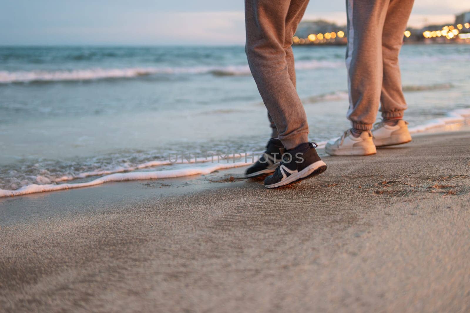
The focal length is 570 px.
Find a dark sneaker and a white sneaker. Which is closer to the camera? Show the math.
Dark sneaker: pixel (296, 166), depth: about 222.9 cm
White sneaker: pixel (351, 144), depth: about 291.9 cm
Comparison: 222.9 < 291.9
Answer: dark sneaker
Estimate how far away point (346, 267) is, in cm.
159.4
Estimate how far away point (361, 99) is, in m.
2.789
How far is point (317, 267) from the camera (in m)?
1.604
